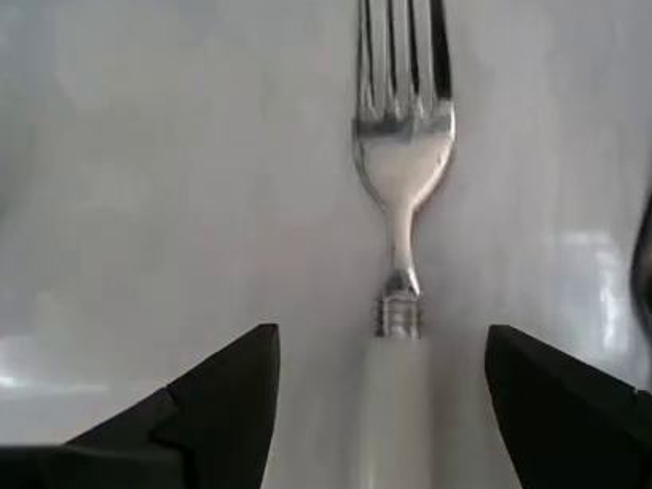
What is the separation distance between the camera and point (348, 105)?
12.6 cm

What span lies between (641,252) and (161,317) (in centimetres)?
10.8

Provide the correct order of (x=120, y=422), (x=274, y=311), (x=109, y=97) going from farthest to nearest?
1. (x=109, y=97)
2. (x=274, y=311)
3. (x=120, y=422)

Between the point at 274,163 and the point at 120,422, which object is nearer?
the point at 120,422

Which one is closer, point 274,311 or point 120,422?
point 120,422

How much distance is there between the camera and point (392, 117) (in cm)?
12.2

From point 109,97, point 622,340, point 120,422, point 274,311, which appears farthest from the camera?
point 109,97

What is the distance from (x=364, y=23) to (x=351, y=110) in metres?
0.023

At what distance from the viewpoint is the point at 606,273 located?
0.103m

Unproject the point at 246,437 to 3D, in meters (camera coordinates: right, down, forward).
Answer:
(-0.012, 0.030, 0.080)

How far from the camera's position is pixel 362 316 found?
11.5cm

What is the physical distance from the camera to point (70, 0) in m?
0.156

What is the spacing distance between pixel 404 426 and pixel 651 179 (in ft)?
0.236

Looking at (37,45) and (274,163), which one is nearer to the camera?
(274,163)

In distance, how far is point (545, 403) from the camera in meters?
0.080

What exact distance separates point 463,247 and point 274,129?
0.055 m

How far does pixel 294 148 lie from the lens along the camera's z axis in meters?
0.127

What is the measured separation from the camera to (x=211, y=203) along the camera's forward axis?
13.1 centimetres

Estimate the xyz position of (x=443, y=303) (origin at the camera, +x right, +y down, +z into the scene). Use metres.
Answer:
(0.025, 0.013, 0.110)

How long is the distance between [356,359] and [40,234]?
94mm

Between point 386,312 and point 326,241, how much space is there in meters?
0.022

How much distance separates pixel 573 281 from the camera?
10.4 centimetres

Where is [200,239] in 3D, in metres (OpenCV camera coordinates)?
(-0.031, -0.001, 0.129)
